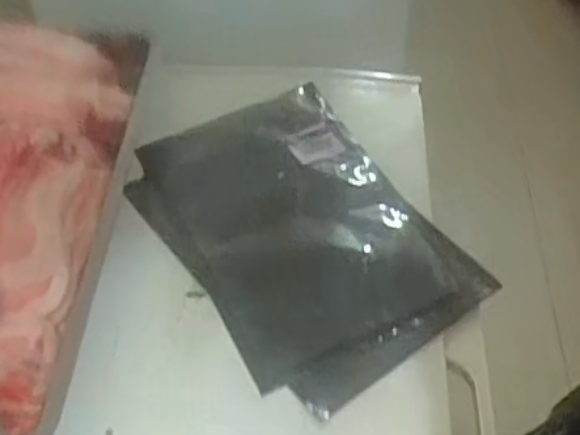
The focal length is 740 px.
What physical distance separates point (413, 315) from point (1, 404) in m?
0.33

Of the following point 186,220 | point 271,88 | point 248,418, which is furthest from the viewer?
point 271,88

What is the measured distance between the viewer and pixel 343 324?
60.3cm

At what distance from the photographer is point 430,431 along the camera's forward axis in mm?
565

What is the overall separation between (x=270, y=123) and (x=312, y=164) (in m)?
0.06

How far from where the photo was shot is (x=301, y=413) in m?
0.56

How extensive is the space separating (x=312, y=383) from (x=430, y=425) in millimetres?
93

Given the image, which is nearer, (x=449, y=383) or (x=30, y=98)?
(x=449, y=383)

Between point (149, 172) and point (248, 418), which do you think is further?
point (149, 172)

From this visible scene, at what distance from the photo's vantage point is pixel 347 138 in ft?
2.42

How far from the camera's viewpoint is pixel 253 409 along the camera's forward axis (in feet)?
1.85

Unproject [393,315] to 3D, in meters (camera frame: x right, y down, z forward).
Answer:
(0.084, 0.079, 0.608)

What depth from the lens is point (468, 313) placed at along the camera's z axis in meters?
0.62

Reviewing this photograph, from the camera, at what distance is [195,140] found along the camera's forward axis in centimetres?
70.8

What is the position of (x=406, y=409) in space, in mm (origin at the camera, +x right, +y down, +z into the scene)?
(88, 144, 569)

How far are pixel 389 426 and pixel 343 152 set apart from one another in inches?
10.47

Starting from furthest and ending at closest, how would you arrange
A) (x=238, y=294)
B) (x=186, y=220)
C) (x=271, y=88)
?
(x=271, y=88), (x=186, y=220), (x=238, y=294)

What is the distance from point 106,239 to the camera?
66.0 centimetres

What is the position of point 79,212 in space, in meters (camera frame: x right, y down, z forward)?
(-0.186, -0.004, 0.650)

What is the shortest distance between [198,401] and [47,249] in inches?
6.71

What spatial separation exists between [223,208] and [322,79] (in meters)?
0.19

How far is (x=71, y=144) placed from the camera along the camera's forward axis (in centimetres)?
69.1

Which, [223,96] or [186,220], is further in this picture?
[223,96]
